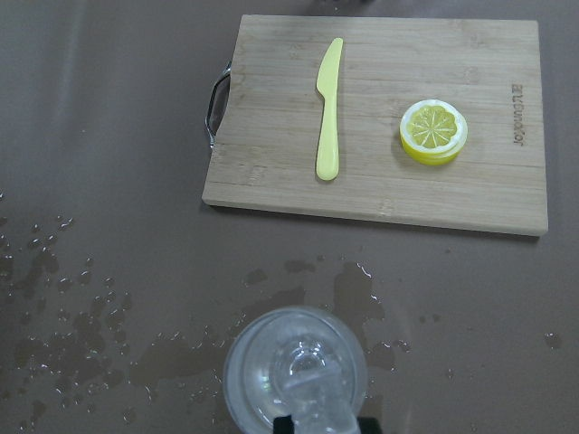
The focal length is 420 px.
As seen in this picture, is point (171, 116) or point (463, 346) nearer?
point (463, 346)

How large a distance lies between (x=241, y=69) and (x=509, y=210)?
1.045ft

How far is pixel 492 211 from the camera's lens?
0.389m

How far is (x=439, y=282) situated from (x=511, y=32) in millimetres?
284

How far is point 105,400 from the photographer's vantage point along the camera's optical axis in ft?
1.287

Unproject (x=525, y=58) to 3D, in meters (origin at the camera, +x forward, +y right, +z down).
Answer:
(0.435, 0.245, -0.164)

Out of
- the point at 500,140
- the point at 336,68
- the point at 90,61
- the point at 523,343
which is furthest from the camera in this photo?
the point at 90,61

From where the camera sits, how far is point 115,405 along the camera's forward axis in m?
0.389

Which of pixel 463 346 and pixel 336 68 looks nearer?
pixel 463 346

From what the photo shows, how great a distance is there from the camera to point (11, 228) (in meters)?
0.464

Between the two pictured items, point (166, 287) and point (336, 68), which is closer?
point (166, 287)

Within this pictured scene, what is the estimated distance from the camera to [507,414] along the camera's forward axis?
1.143 feet

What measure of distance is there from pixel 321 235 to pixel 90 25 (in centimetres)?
41.7

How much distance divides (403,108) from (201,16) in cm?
28.6

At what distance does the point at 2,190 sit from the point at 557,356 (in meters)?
0.596

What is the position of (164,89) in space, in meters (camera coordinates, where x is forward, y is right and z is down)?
(0.499, -0.151, -0.151)

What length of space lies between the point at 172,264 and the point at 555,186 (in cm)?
38.6

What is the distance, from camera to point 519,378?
0.356 m

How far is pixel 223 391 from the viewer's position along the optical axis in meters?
0.382

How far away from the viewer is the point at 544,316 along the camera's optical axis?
1.211 ft

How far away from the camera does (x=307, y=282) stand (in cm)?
40.5

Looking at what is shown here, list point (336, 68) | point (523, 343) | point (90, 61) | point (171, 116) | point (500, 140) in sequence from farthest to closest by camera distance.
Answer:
point (90, 61)
point (171, 116)
point (336, 68)
point (500, 140)
point (523, 343)

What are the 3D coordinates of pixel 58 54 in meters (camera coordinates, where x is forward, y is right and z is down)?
(0.538, -0.300, -0.208)
